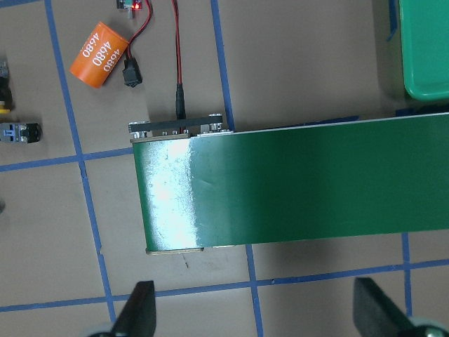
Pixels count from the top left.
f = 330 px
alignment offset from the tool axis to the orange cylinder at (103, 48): left: 0.18 meters, then up: 0.19 meters
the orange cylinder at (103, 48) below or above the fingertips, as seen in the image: above
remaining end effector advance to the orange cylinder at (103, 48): 0.30 meters
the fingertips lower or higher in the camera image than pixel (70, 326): higher
